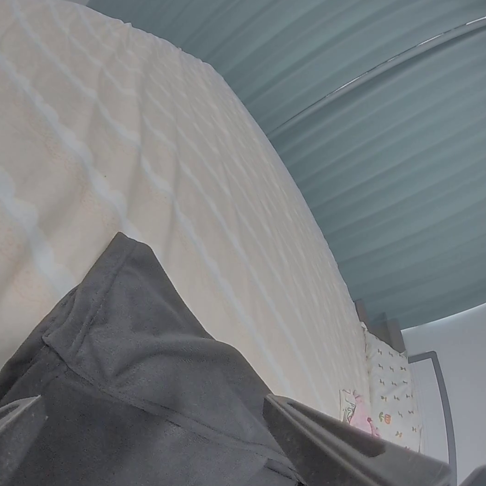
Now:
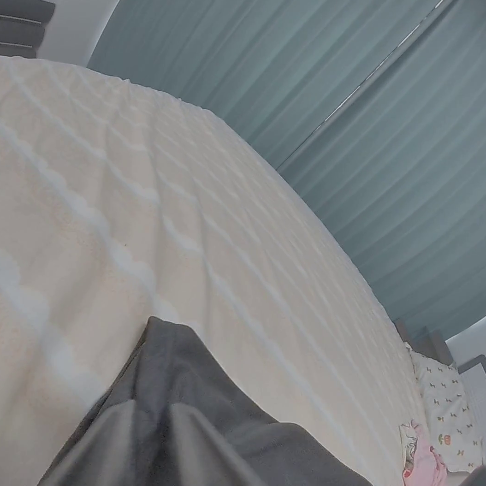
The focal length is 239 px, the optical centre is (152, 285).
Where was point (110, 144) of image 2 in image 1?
[102, 85]
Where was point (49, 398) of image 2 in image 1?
[32, 285]
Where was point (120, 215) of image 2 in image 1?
[103, 150]
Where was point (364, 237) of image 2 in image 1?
[340, 217]
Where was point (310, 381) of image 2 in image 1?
[255, 321]
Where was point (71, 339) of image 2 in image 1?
[53, 242]
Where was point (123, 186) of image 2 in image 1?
[109, 125]
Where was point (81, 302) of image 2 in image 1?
[64, 216]
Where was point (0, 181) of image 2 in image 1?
[0, 110]
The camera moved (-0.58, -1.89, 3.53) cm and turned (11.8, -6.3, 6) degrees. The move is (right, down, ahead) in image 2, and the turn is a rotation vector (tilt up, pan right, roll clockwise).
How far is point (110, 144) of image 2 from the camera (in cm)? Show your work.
In image 1: (102, 85)
Lens distortion: too large to triangulate
Depth by eye ~ 26.2 cm
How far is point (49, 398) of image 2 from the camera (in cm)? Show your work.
In image 1: (32, 285)
Lens distortion: too large to triangulate
Depth by eye ~ 10.1 cm
